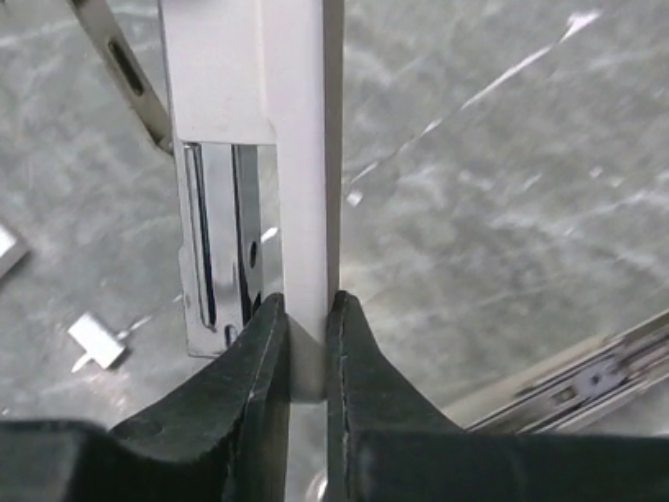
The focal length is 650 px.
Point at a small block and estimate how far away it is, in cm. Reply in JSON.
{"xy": [102, 346], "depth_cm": 29.7}
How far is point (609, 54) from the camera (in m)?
0.344
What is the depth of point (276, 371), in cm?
10.1
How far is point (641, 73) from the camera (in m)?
0.340
